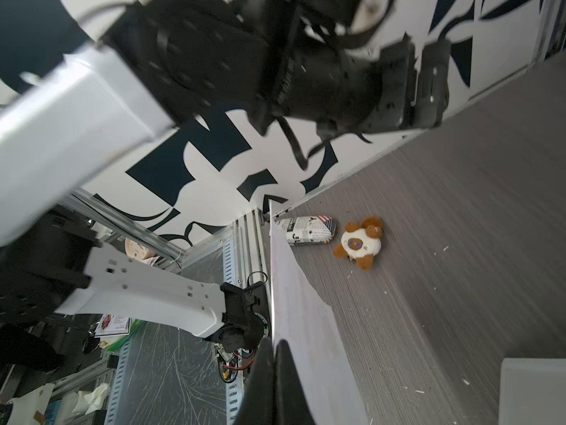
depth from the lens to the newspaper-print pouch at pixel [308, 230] 51.9 cm
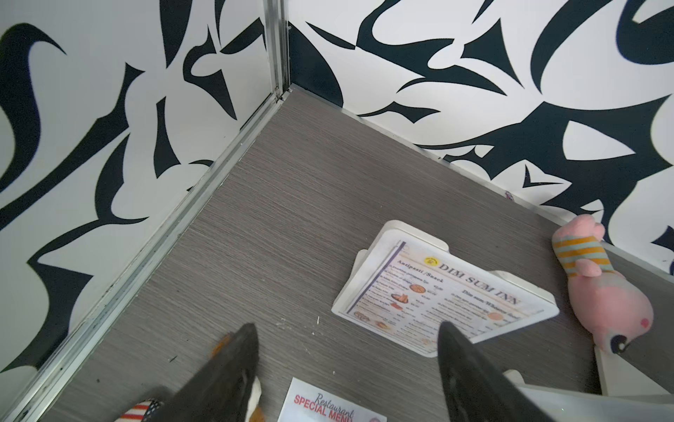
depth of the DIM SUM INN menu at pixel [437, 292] 24.0 cm
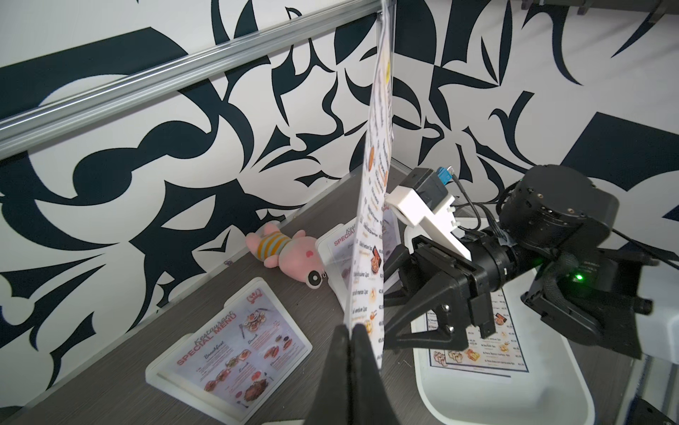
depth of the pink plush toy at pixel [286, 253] 52.8 cm
